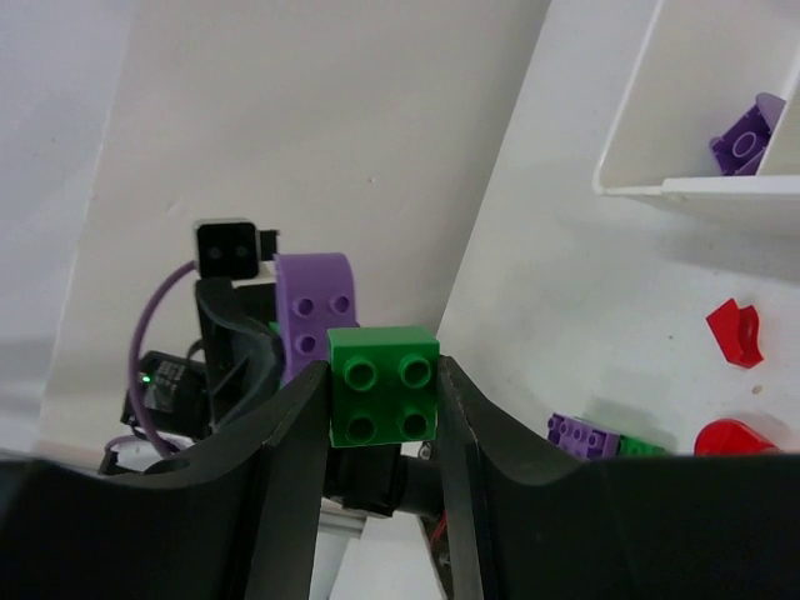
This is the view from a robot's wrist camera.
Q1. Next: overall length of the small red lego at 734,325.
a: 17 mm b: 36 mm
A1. b

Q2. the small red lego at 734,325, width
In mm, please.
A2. 22 mm

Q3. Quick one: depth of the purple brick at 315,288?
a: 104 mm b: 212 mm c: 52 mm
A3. b

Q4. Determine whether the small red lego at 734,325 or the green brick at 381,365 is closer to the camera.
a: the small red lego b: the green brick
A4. b

